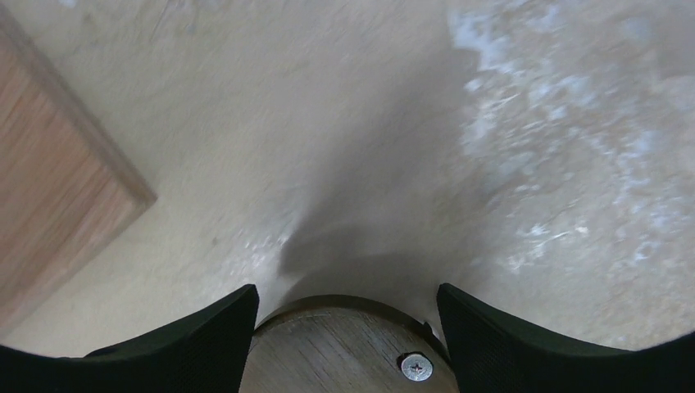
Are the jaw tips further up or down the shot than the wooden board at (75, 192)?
Down.
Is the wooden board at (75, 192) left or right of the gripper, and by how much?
0.124 m left.
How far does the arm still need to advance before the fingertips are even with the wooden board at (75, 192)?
0.039 m.
